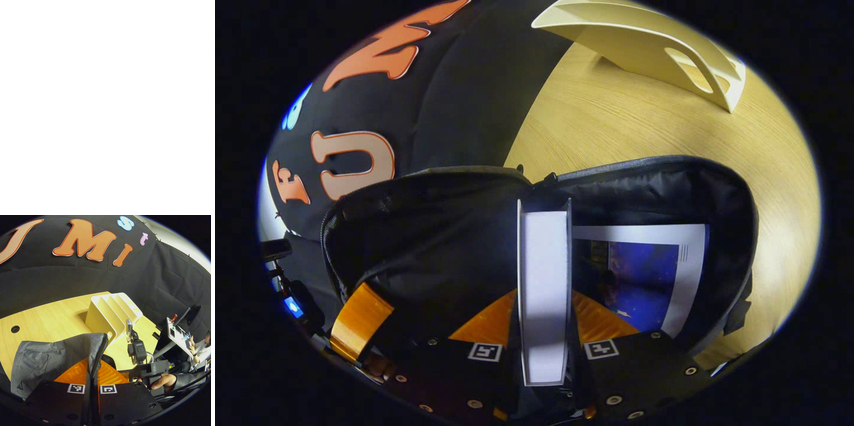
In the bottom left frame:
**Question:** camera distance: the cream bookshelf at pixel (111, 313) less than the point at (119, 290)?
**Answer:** yes

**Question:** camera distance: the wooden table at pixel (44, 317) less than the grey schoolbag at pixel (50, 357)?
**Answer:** no

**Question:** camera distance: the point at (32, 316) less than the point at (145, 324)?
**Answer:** yes

